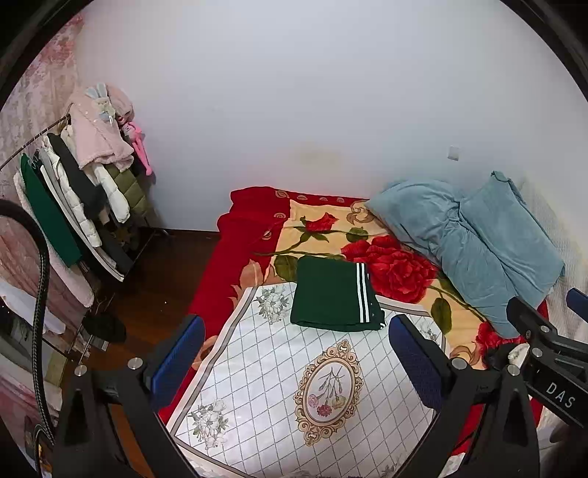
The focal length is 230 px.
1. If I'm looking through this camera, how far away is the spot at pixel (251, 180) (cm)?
141.6
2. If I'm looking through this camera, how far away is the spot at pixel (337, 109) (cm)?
102.4
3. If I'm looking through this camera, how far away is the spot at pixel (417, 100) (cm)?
88.7
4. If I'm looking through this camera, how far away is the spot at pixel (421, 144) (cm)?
107.0
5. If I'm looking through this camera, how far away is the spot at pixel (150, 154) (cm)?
130.2
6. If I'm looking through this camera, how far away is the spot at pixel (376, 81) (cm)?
86.8
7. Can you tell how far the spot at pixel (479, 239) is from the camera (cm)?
84.2
